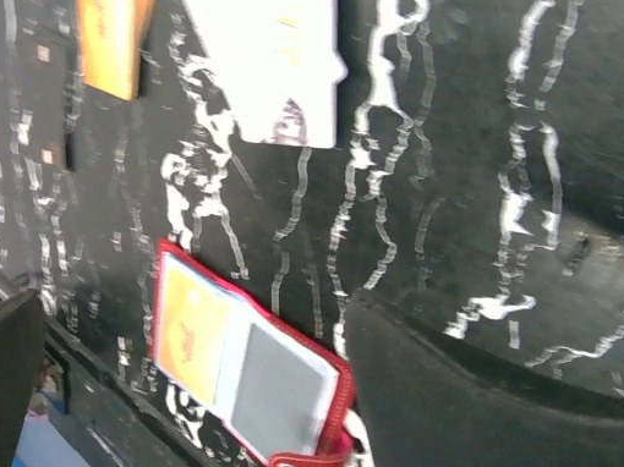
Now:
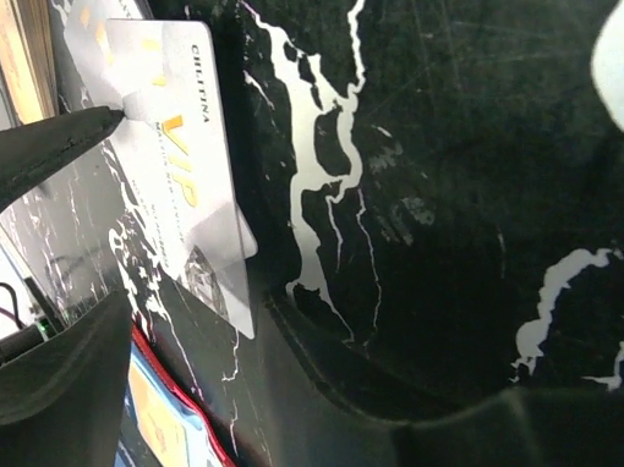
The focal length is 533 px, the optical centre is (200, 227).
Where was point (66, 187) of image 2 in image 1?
[116, 139]
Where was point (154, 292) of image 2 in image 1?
[211, 193]
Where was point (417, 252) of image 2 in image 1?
[454, 40]
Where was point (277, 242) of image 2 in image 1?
[354, 81]
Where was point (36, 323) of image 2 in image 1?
hidden
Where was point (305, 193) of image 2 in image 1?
[381, 37]
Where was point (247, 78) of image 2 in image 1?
out of view
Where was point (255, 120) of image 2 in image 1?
[350, 2]
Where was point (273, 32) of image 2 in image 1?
out of view
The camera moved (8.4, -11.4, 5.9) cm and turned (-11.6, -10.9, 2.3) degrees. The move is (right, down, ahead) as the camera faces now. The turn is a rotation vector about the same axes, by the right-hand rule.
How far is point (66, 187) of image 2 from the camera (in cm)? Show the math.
Same point in image 1: (116, 139)
Lens distortion: small
With the camera's turn undone = (116, 139) rotated by (11.6, 10.9, -2.3) degrees = (211, 26)
Parallax in y = 26 - 187 = -161 px
Pixels from centre = 26 - 227 = -201 px
Depth = (focal length * move down - pixels from centre * move ahead) / parallax = (533 * (-11.4) - (-201) * 5.9) / (-161) = (-6076.2 - (-1185.9)) / (-161) = -4890.3 / (-161) = 30.4 cm
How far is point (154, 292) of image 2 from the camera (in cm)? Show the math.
Same point in image 1: (211, 193)
Lens distortion: small
With the camera's turn undone = (211, 193) rotated by (11.6, 10.9, -2.3) degrees = (313, 77)
Parallax in y = 77 - 292 = -215 px
Pixels from centre = 77 - 227 = -150 px
Depth = (focal length * move down - pixels from centre * move ahead) / parallax = (533 * (-11.4) - (-150) * 5.9) / (-215) = (-6076.2 - (-885)) / (-215) = -5191.2 / (-215) = 24.1 cm
